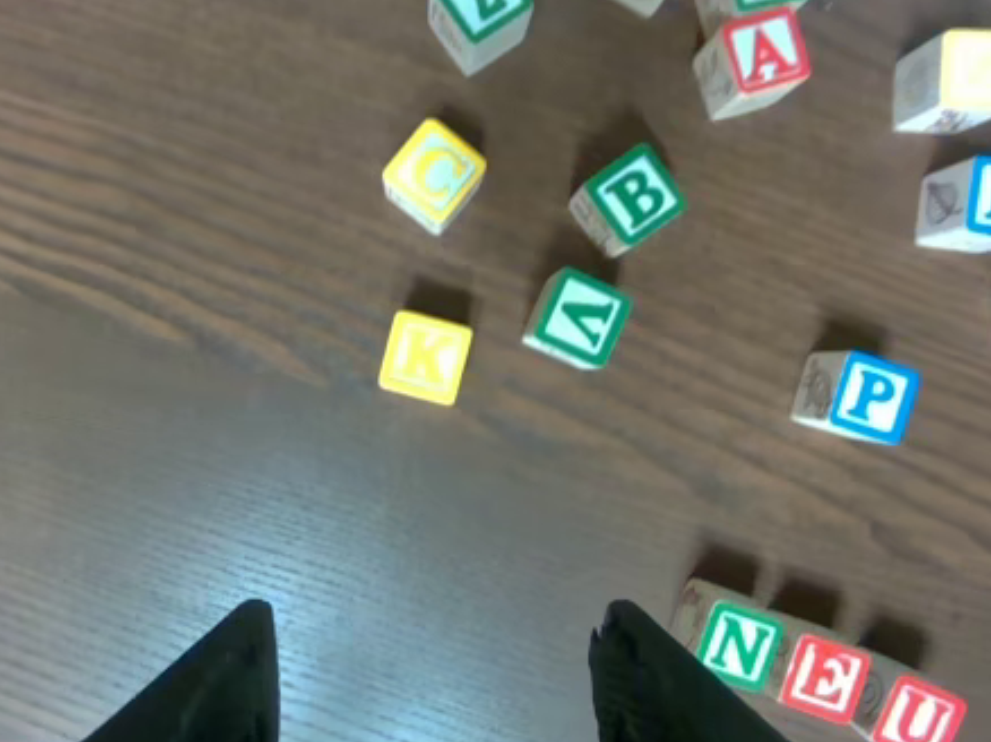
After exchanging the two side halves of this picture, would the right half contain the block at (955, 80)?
no

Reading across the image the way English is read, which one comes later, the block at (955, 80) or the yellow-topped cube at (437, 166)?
the block

